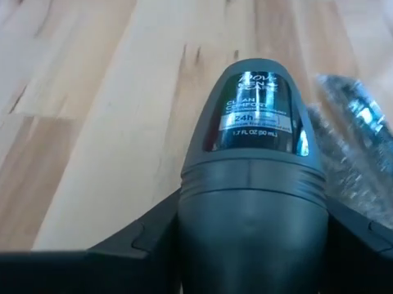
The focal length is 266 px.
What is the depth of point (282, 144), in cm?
7.5
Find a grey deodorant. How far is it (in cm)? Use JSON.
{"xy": [253, 155], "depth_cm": 7.2}
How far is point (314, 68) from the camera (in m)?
0.19
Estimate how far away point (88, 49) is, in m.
0.17
